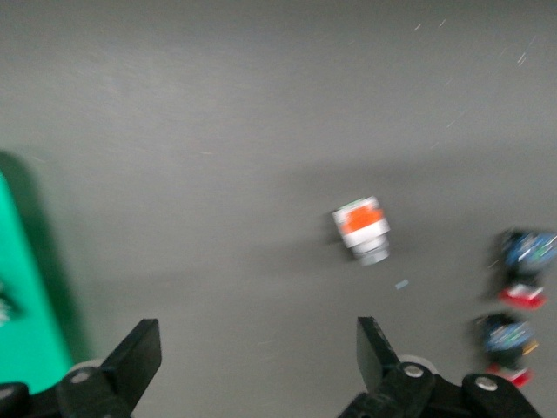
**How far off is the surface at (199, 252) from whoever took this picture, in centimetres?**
The surface at (199, 252) sits about 36.2 cm away.

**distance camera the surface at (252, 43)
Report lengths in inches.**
It's roughly 12.3 in from the lens.

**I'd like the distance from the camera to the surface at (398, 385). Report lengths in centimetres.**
About 9.9 cm.

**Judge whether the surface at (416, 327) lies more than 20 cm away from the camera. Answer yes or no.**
Yes.

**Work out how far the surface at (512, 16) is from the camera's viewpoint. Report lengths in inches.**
12.2 in or so.

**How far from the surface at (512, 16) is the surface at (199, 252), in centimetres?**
It's about 37.8 cm.

